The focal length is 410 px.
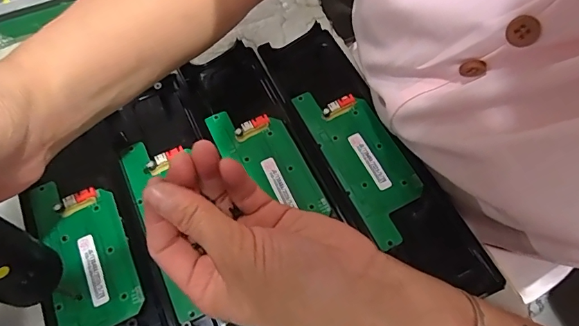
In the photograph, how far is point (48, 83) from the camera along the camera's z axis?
0.597 feet

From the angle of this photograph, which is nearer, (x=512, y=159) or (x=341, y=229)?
(x=512, y=159)

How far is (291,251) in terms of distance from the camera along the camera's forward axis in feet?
0.615

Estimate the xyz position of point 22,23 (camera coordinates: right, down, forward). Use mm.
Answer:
(-256, -133, 398)

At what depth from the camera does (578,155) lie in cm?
15.3

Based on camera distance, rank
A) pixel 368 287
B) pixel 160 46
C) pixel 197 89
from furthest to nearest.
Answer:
pixel 197 89, pixel 160 46, pixel 368 287

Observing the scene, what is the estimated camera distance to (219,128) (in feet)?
1.072

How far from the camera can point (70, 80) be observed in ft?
0.629

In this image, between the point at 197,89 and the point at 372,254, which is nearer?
the point at 372,254

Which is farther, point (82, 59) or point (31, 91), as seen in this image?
point (82, 59)

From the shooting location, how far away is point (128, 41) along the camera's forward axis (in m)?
0.220

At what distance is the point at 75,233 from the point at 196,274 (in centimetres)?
12.8

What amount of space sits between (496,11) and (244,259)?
0.475ft

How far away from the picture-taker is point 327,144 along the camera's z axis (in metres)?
0.319

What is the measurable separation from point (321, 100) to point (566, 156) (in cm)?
20.2

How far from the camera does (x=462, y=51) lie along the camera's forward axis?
17.8cm

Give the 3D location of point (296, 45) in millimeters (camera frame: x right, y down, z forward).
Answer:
(6, -103, 363)

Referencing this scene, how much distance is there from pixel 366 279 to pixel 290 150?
145 mm

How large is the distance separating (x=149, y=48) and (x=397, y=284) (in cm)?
18.2

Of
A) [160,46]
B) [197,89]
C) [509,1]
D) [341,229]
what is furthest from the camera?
[197,89]

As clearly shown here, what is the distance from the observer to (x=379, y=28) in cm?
22.1

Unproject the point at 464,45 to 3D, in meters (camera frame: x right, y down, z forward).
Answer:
(0.074, -0.050, 0.175)

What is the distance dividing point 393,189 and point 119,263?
0.648 ft
